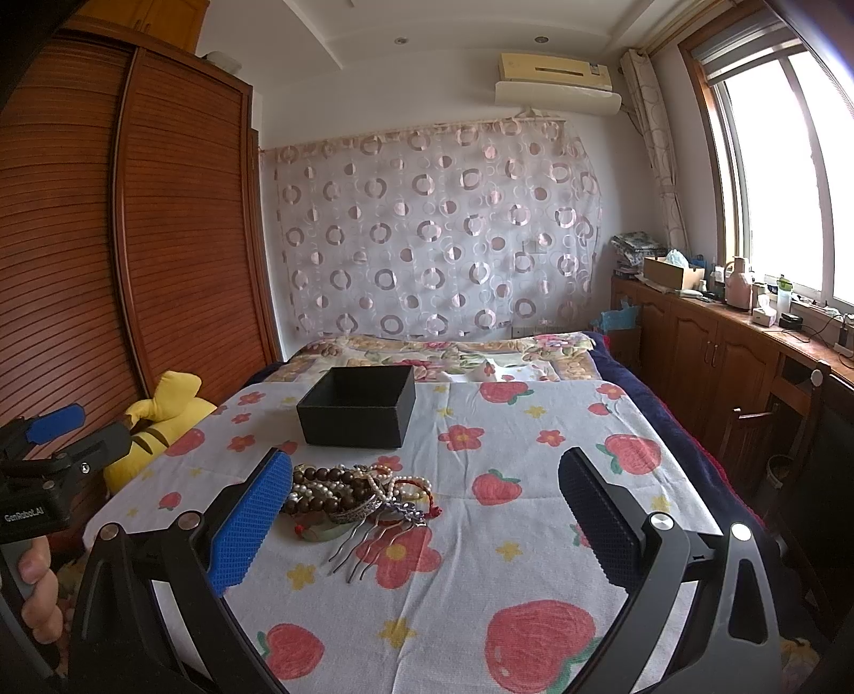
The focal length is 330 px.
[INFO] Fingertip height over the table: 151 millimeters.
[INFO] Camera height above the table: 231 millimeters.
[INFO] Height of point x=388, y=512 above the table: 0 millimeters.
